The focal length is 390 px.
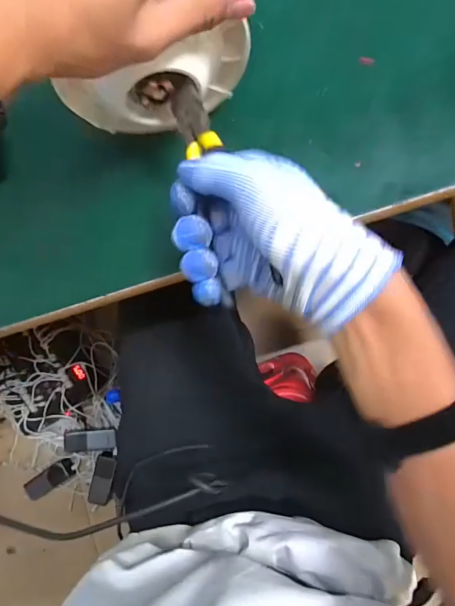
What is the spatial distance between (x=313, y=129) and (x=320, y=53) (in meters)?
0.06

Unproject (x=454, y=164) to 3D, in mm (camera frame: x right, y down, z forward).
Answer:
(166, -98, 303)

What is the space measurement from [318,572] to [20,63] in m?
0.45

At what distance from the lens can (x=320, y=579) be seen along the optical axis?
35.1 centimetres

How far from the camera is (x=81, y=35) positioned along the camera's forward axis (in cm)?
20.1

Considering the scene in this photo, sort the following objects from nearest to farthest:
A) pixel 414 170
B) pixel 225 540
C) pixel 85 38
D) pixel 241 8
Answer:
pixel 85 38, pixel 241 8, pixel 414 170, pixel 225 540

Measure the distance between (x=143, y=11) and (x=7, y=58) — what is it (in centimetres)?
7.5

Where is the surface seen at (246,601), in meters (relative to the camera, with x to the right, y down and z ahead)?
(0.013, 0.219, 0.259)

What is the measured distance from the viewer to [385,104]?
0.32m

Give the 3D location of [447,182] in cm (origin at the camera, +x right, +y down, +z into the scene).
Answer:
(16.2, -8.6, 30.4)

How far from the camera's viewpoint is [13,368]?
3.320 feet

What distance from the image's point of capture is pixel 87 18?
0.20m

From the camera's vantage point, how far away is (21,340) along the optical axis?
3.376 ft

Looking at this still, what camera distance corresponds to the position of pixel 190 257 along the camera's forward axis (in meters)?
0.26

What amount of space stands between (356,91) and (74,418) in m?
1.02

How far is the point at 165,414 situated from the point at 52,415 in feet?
2.25

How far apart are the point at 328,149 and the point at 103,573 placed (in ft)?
1.28

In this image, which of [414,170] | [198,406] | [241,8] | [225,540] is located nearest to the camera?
[241,8]

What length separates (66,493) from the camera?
103.0cm

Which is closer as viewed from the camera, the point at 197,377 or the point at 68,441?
the point at 197,377

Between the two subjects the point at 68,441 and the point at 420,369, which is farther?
the point at 68,441

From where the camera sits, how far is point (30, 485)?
101.9cm
